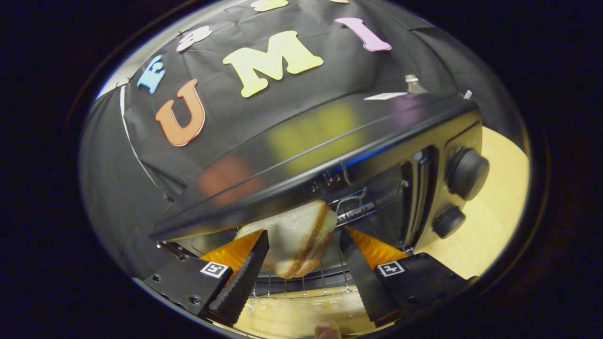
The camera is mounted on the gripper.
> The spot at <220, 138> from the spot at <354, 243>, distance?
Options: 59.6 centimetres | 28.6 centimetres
59.6 centimetres
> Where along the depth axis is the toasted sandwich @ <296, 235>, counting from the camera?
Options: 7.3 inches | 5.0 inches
5.0 inches
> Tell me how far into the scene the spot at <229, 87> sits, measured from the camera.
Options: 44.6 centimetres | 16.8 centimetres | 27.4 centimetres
44.6 centimetres
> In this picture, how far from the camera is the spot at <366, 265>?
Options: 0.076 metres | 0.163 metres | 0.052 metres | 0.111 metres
0.076 metres
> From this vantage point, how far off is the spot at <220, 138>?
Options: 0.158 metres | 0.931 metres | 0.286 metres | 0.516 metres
0.516 metres
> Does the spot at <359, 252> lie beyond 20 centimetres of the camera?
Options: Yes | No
No
